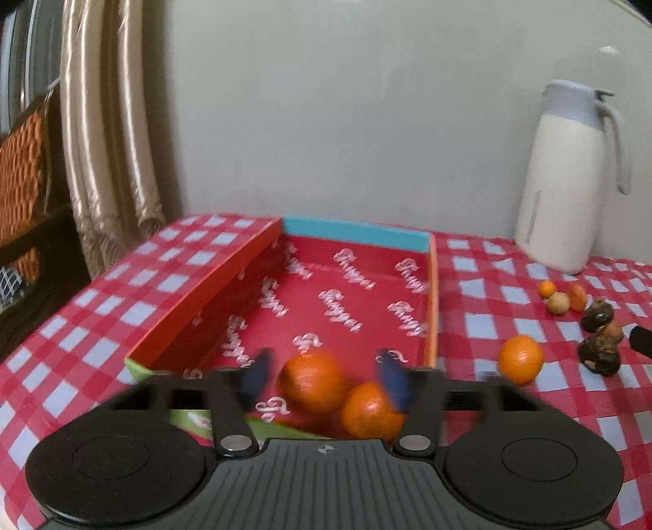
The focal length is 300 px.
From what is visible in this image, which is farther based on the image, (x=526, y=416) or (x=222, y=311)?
(x=222, y=311)

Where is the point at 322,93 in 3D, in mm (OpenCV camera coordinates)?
(-6, -307, 433)

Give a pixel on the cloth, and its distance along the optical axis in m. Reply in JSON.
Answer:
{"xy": [483, 325], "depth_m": 0.261}

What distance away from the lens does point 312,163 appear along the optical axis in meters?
0.499

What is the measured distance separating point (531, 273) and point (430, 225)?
0.680 ft

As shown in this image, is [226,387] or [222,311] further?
[222,311]

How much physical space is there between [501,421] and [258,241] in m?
0.266

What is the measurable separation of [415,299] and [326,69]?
39.0cm

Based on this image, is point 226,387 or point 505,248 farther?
point 505,248

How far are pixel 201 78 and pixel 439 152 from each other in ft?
1.494

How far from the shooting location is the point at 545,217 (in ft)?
1.058

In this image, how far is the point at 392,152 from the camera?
45.8cm

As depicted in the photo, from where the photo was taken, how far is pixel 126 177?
19.68 inches

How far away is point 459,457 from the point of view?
0.173 feet

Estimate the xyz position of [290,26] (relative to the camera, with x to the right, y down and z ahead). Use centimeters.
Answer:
(-5.9, -42.7, 37.7)

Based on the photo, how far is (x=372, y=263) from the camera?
1.085ft

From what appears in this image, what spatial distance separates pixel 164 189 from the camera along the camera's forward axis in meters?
0.593

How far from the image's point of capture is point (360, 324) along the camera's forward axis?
0.266 m
